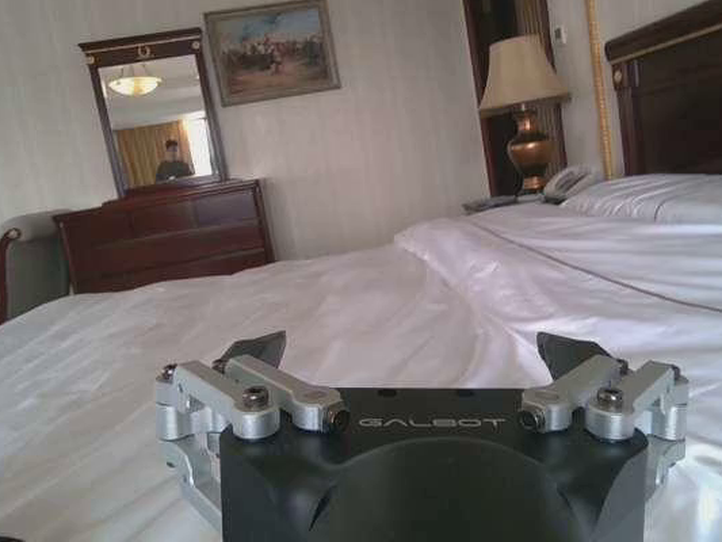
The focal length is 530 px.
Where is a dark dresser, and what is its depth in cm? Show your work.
Location: (145, 237)
Opposite edges: (65, 251), (264, 220)
Apparent size = √((264 − 65)² + (251 − 220)²) = 201 px
True size ≈ 113.1 cm
Distance from the camera = focal length × true size ÷ apparent size = 530 × 113.1 ÷ 201 = 298.2 cm
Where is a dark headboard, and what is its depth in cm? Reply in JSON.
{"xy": [721, 84], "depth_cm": 156.3}
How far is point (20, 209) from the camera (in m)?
3.343
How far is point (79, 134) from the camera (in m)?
3.358
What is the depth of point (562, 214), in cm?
138.2
